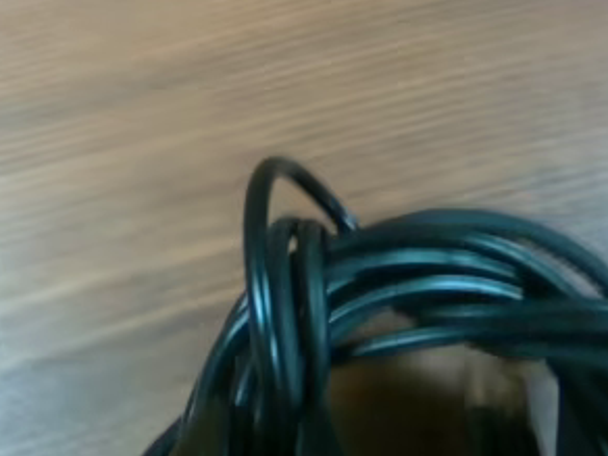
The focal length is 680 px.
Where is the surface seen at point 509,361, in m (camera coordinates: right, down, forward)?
(0.043, 0.028, 0.145)

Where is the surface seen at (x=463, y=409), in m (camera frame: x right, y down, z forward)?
(0.033, 0.038, 0.145)

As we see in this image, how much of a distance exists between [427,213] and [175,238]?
5.7 centimetres

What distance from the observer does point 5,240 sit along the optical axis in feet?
0.475

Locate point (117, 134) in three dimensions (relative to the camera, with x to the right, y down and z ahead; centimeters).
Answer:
(-4.3, -2.2, 15.3)

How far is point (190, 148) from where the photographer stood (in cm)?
15.4

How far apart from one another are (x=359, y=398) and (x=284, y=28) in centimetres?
8.8

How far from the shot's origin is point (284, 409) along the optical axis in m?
0.094

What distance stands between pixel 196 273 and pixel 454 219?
0.195 ft

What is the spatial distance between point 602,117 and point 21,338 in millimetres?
143

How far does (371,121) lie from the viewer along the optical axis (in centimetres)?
16.0

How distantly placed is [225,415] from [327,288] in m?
0.031

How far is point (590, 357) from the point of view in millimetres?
113

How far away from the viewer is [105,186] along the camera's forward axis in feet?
0.491

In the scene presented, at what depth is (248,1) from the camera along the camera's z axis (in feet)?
0.539

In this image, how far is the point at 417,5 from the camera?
168mm

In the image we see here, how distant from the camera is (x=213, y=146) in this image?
154 mm
